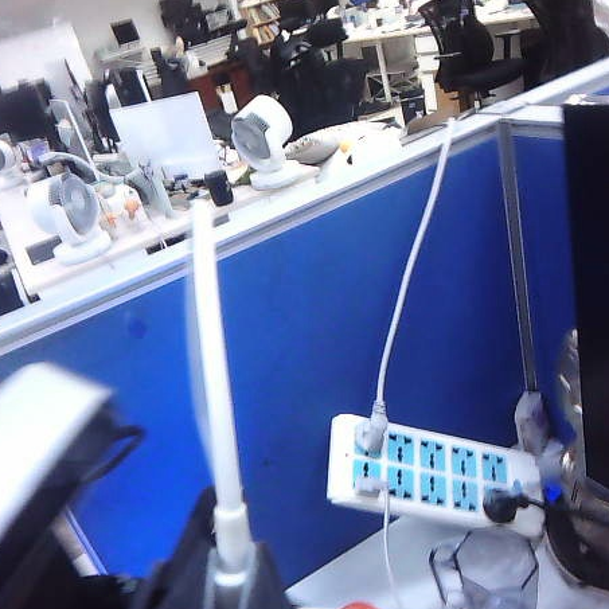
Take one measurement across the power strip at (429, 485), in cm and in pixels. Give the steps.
Physical size ≈ 9.7 cm
Endpoints: (423, 516), (441, 434)
Size in pixels = √((441 − 423)² + (516 − 434)²) = 84 px
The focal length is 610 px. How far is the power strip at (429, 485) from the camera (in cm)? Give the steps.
Depth = focal length × physical size / size in pixels = 610 × 9.7 / 84 = 70.4 cm
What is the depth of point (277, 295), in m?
0.623
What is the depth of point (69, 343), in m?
0.543
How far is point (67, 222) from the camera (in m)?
2.091
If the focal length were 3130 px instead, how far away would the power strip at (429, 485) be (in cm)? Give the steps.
Depth = focal length × physical size / size in pixels = 3130 × 9.7 / 84 = 361.4 cm
